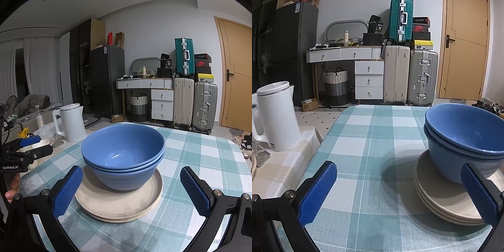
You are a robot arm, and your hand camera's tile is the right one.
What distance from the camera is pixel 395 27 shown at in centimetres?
193.5

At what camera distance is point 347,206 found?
0.26 m

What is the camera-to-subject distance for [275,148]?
540mm

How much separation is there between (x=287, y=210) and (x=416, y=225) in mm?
232

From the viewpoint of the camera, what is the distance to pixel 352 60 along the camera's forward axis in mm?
2327

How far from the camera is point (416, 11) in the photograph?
2106 mm

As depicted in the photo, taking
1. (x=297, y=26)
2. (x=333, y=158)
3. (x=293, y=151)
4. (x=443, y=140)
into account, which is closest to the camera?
(x=443, y=140)

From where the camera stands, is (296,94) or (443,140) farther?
(296,94)

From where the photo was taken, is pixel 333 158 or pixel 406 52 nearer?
pixel 333 158

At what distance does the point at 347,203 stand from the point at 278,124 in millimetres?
449

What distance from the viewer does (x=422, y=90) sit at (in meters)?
2.28

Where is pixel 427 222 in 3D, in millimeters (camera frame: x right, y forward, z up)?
(82, 217, -177)

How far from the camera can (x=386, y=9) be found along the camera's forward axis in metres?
1.94

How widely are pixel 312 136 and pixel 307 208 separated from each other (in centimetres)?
65.9

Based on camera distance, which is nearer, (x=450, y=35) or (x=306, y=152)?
(x=306, y=152)

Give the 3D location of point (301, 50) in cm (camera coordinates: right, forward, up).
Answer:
(-125.9, 191.4, 115.5)

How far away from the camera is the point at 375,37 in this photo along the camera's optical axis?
1.98m

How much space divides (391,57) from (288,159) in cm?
202.2

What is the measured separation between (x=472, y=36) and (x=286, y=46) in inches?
142.84

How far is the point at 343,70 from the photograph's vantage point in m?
2.44

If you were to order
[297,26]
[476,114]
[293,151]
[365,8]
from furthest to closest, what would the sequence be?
1. [365,8]
2. [297,26]
3. [293,151]
4. [476,114]

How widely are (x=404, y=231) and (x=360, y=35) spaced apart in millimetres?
2630

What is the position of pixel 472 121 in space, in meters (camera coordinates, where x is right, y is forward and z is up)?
(0.236, 0.318, 0.008)
